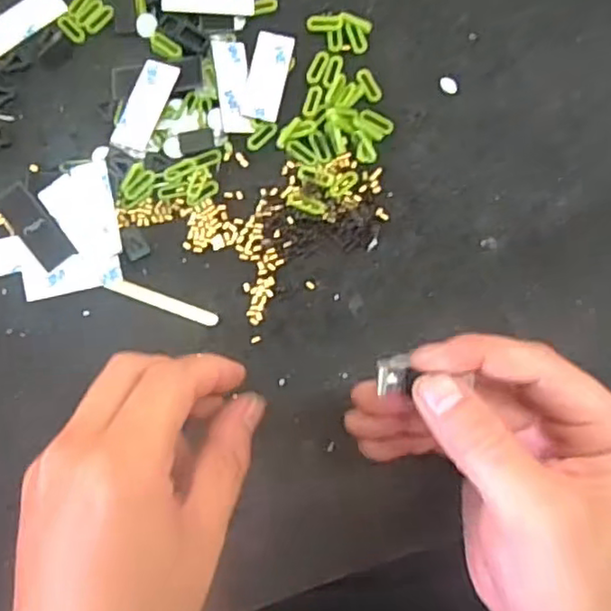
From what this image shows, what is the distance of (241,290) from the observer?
33.1cm

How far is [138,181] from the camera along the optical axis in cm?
32.2

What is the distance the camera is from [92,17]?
334 millimetres

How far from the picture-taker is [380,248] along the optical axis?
35.1cm

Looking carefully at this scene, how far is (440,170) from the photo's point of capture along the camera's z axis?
0.362 meters

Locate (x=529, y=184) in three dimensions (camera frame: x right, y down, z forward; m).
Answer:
(0.114, -0.065, 0.368)

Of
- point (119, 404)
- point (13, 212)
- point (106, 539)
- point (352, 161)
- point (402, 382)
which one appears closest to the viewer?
point (106, 539)

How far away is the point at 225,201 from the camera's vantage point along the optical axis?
33.6 cm

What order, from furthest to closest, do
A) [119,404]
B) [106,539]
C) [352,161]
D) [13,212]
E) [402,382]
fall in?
[352,161] > [13,212] > [402,382] > [119,404] > [106,539]

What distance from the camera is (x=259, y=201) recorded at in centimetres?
33.9

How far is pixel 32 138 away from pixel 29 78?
0.036m

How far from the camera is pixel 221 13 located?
34.6 cm

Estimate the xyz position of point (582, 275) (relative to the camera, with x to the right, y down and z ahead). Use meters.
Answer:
(0.140, -0.016, 0.370)

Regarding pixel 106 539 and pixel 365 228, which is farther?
pixel 365 228

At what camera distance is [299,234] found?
13.40 inches

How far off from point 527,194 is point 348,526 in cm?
19.8

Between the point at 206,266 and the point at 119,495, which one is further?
the point at 206,266

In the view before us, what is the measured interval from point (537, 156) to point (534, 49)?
63mm

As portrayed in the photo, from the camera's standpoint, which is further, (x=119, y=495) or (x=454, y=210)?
(x=454, y=210)

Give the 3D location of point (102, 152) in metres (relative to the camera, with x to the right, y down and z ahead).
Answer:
(-0.110, -0.083, 0.324)

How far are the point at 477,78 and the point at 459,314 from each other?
0.435 ft

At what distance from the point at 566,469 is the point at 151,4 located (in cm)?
30.3

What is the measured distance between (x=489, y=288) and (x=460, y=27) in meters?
0.148
